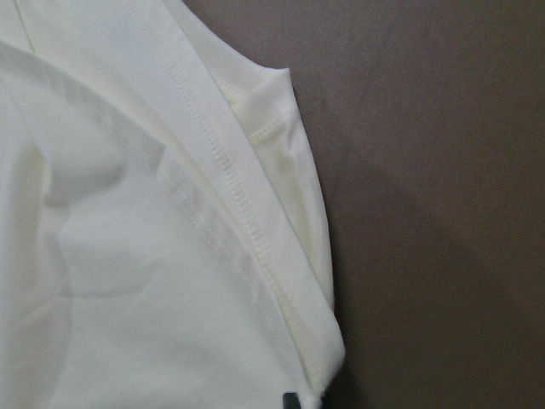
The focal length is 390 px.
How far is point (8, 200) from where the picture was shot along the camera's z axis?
0.233 m

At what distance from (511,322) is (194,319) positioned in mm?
150

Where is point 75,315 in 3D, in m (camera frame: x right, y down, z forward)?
(-0.114, 0.065, 0.226)

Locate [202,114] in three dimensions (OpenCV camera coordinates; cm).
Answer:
(-3.8, -4.7, 20.8)

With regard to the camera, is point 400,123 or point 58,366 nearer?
point 400,123

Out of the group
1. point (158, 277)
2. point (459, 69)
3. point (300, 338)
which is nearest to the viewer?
point (300, 338)

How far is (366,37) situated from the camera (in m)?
0.199

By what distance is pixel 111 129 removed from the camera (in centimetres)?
22.1

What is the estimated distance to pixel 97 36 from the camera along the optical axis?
228mm

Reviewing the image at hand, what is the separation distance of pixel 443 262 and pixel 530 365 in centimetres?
5.7

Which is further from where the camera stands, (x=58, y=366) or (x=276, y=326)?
(x=58, y=366)

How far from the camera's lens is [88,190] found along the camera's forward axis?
22.6 cm

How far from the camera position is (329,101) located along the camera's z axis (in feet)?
0.662

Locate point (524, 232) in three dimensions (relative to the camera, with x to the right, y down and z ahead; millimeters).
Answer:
(113, 13, 177)

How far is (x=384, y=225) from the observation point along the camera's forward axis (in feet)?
0.628

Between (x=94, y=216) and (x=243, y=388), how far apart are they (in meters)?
0.125

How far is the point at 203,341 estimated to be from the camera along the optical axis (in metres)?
0.200

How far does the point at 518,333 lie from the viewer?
17.5 cm

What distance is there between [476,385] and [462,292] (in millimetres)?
42

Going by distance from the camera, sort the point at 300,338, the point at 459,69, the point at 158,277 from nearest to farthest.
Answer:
the point at 300,338
the point at 459,69
the point at 158,277

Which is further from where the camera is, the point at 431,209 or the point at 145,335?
the point at 145,335

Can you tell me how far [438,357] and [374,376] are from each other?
3.1 centimetres

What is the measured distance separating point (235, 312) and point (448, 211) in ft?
0.372
